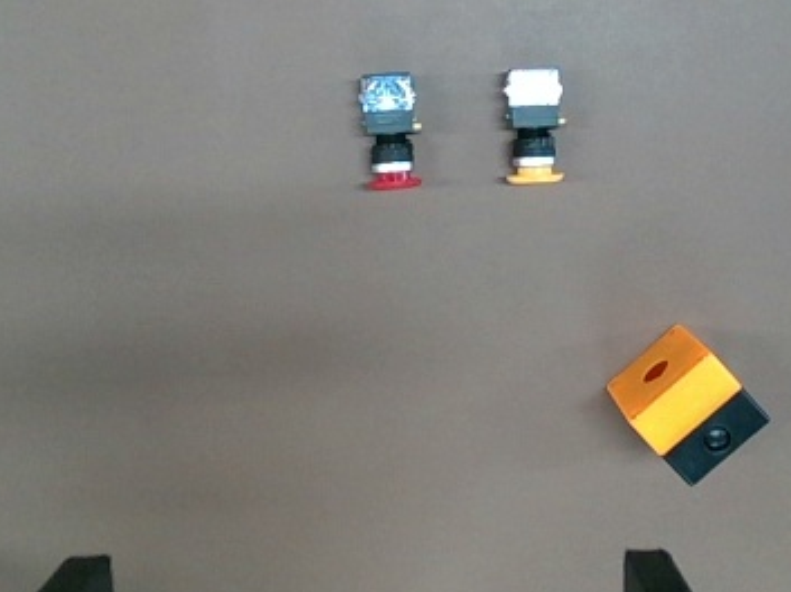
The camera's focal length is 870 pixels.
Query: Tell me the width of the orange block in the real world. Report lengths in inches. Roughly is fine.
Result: 3 in
